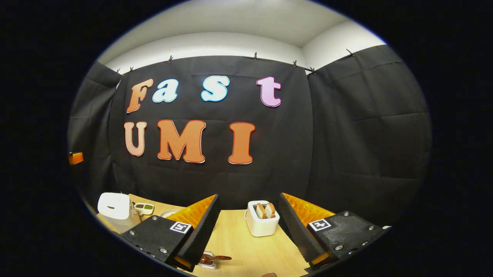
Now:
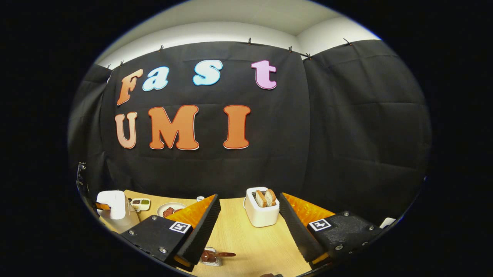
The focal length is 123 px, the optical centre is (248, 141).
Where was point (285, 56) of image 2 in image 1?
[290, 71]
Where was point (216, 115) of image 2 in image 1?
[222, 132]
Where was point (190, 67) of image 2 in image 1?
[198, 82]
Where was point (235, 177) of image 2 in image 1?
[238, 191]
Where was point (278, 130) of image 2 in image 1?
[282, 146]
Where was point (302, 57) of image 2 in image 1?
[307, 72]
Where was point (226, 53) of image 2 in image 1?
[233, 69]
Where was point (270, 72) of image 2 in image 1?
[275, 89]
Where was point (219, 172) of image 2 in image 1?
[223, 185]
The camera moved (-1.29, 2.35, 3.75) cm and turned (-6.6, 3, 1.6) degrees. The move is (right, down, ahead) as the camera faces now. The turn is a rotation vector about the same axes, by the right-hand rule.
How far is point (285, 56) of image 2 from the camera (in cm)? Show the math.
Same point in image 1: (290, 71)
Lens distortion: too large to triangulate
Depth ≈ 75.3 cm
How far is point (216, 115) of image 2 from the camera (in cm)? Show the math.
Same point in image 1: (222, 132)
Lens distortion: small
Without the rotation = (222, 132) rotated by (6.6, -3, -1.6) degrees = (214, 118)
Disparity in y = 118 − 115 = 3 px, too small to triangulate
Depth ≈ 72.3 cm
